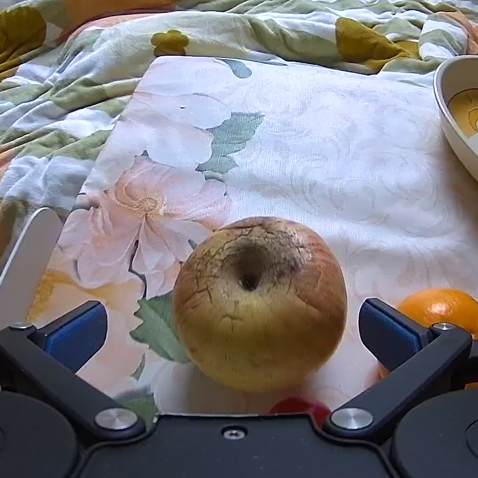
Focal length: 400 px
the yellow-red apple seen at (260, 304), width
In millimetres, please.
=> Probably around 67 mm.
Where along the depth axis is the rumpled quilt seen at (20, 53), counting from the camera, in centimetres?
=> I'd estimate 70.9 cm.
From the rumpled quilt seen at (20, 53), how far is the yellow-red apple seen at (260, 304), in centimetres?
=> roughly 82.0 cm
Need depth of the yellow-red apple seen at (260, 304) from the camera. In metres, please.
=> The camera is 0.137 m from the yellow-red apple seen at (260, 304).
